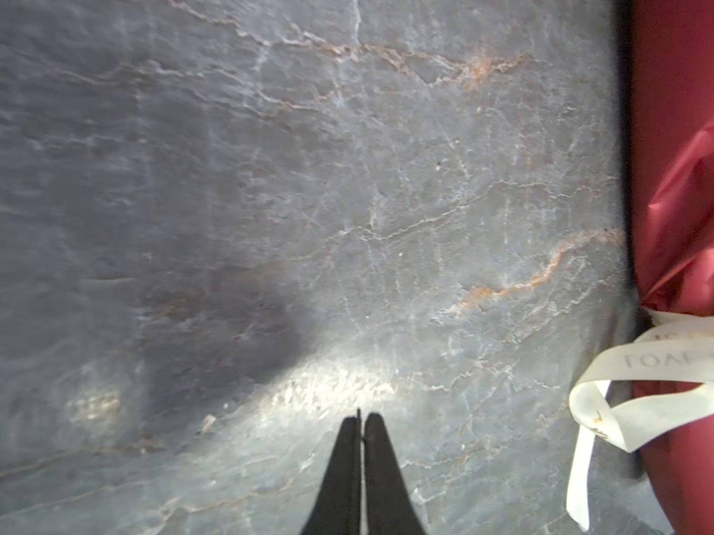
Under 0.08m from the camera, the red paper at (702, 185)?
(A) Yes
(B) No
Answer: B
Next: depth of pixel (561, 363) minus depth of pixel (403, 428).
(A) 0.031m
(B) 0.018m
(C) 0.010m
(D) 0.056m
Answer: D
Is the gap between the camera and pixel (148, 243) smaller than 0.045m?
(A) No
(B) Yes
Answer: A
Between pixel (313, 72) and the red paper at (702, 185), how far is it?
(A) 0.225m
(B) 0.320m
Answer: A
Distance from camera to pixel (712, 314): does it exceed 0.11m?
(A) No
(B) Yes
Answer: B
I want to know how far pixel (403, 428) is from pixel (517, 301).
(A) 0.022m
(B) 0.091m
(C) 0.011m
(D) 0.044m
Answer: B
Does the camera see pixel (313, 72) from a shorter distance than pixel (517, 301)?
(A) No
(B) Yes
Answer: B
